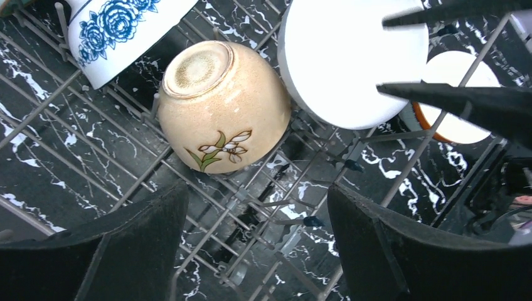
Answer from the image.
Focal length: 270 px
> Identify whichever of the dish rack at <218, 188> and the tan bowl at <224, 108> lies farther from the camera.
the dish rack
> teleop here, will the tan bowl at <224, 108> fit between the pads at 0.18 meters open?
yes
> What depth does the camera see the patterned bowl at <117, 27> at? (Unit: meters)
about 0.174 meters
